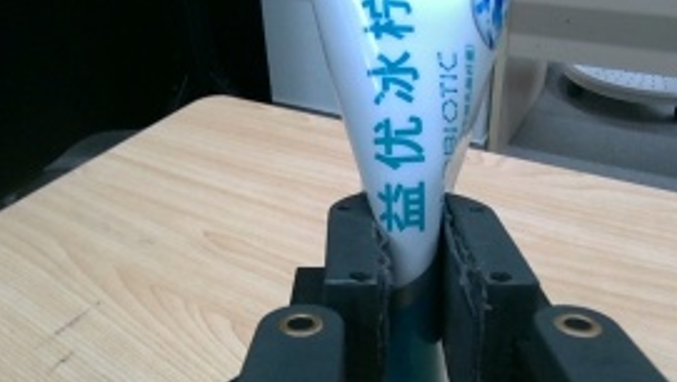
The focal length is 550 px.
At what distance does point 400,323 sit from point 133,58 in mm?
1663

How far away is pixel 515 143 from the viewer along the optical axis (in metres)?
1.625

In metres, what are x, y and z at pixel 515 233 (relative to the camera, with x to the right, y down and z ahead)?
(0.115, 0.028, 0.347)

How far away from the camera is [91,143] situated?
1.584 meters

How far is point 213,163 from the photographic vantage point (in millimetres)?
455

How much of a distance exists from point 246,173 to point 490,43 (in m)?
0.362

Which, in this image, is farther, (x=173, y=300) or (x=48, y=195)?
(x=48, y=195)

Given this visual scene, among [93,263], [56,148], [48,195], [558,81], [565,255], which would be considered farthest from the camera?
[558,81]

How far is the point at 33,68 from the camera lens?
4.467 feet

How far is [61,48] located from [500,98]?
3.822 feet

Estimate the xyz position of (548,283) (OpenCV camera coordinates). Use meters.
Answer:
(0.121, 0.053, 0.308)

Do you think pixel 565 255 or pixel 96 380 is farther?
pixel 565 255

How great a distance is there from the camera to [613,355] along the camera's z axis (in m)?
0.062

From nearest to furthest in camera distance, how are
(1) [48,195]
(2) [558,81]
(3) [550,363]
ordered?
(3) [550,363] < (1) [48,195] < (2) [558,81]

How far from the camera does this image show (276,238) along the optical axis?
364 mm

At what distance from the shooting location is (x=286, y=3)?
1602mm

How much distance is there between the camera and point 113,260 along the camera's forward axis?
1.175ft

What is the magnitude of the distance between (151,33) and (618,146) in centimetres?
140.8

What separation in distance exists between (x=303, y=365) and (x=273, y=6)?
5.482 feet

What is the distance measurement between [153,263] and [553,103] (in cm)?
174.2

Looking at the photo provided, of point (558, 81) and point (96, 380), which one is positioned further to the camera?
point (558, 81)

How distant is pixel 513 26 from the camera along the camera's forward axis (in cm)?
134.2

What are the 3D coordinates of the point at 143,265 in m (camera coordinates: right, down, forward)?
(-0.124, 0.048, 0.350)
